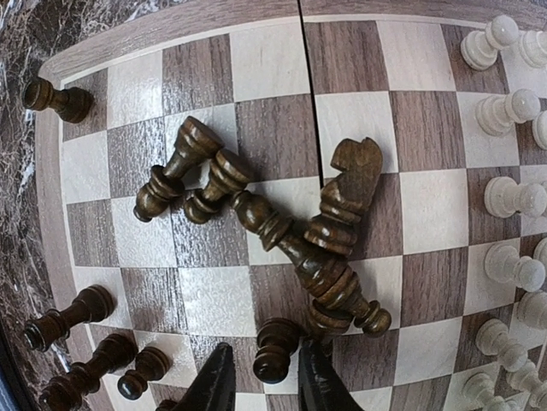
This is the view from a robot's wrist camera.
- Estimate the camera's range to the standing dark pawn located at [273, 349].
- It's roughly 9.0 centimetres from the lens.
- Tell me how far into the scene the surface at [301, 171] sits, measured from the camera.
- Around 10.3 centimetres.
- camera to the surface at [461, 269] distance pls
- Estimated at 9.8 centimetres.
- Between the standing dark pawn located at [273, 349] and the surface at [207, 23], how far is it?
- It comes to 12.7 centimetres.
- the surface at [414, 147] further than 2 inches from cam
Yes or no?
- yes
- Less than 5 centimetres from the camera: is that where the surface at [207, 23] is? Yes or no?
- no
